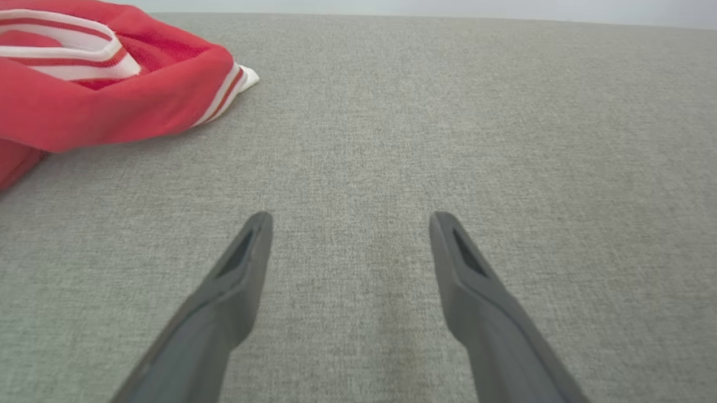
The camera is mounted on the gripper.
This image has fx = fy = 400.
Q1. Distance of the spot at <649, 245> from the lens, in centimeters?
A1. approx. 16.0cm

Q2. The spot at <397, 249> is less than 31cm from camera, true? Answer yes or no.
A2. yes

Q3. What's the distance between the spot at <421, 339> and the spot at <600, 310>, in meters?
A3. approx. 0.065m

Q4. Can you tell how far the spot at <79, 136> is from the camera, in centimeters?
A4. approx. 14.6cm

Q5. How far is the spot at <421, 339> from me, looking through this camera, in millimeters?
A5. approx. 133mm

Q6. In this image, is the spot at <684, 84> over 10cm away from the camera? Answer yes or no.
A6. yes

